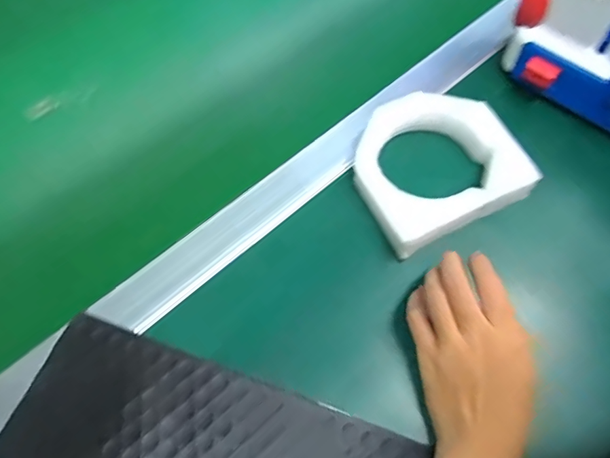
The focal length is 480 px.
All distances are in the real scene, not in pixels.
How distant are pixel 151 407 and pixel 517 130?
0.388 metres

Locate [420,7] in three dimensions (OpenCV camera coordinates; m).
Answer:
(0.495, -0.945, 1.912)

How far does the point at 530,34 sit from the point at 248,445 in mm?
384

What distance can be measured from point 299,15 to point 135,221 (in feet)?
4.102

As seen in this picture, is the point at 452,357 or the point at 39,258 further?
the point at 39,258

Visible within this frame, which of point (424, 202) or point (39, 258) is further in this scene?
point (39, 258)

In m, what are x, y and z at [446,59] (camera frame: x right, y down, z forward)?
(0.168, -0.200, 0.534)

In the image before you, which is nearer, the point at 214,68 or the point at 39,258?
the point at 39,258

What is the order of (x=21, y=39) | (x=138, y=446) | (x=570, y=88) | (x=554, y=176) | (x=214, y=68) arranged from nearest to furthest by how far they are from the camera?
(x=138, y=446)
(x=570, y=88)
(x=554, y=176)
(x=21, y=39)
(x=214, y=68)

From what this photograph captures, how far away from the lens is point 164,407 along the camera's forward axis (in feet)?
1.158

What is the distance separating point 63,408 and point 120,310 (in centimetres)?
7.0

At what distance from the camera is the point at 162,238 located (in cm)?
99.9

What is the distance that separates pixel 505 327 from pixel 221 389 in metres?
0.196

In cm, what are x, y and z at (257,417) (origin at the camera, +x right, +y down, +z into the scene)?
(-2.9, 12.5, 34.7)

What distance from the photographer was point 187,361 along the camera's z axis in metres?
0.361

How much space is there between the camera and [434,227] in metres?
0.348

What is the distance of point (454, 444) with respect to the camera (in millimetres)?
295

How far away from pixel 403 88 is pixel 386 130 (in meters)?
0.192

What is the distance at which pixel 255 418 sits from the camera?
34.7cm

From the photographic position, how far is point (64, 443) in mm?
355

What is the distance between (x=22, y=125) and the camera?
82.9 centimetres

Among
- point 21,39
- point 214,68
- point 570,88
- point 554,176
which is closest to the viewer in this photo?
point 570,88

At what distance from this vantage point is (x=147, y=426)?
1.148ft
